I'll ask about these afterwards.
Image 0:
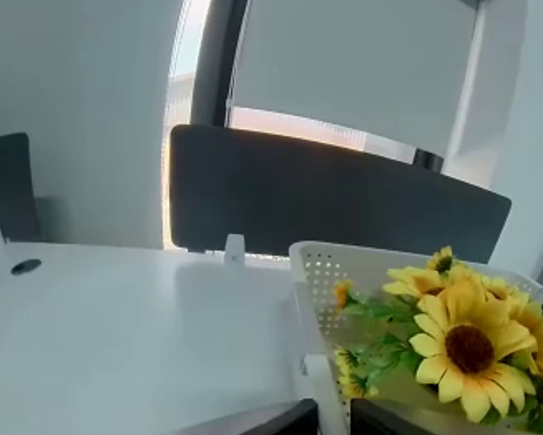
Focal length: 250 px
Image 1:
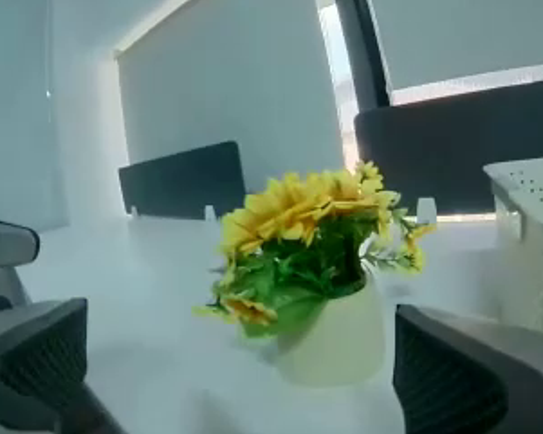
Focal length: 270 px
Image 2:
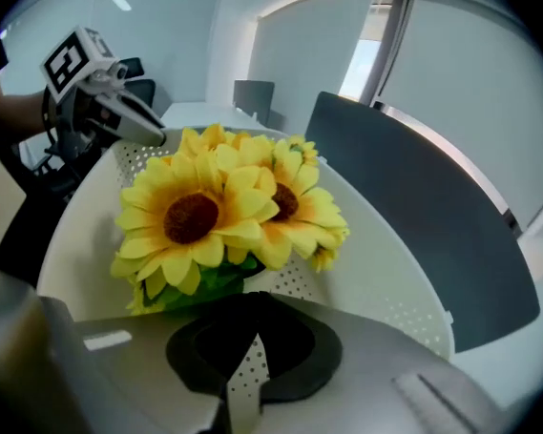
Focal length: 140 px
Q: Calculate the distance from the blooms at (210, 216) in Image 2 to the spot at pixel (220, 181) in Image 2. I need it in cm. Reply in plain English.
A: About 2.4 centimetres.
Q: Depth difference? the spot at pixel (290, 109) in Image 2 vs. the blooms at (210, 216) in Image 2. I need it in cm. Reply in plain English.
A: 68.9 centimetres, approximately.
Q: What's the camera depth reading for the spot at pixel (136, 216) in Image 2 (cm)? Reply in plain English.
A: About 7.0 centimetres.
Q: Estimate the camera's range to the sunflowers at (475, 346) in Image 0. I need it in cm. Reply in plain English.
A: Close to 11.3 centimetres.
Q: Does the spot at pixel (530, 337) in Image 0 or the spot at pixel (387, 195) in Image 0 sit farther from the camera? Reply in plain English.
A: Probably the spot at pixel (387, 195) in Image 0.
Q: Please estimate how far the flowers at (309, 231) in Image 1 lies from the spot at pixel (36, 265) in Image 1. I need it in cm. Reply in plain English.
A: approx 77.1 centimetres
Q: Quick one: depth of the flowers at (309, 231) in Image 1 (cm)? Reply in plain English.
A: The flowers at (309, 231) in Image 1 sits about 18.7 centimetres away.
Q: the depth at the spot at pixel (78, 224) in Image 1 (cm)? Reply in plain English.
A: I'd estimate 124.8 centimetres.
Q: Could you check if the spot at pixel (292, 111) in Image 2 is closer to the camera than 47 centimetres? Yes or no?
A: No.
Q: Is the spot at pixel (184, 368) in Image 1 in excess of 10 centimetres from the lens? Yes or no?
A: Yes.
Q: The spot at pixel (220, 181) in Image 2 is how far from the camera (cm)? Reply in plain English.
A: Depth: 9.4 centimetres.
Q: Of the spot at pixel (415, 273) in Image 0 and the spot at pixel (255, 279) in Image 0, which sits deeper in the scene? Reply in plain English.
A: The spot at pixel (255, 279) in Image 0.
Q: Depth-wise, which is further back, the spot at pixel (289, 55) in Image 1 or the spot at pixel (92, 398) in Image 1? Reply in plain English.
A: The spot at pixel (289, 55) in Image 1, by depth.
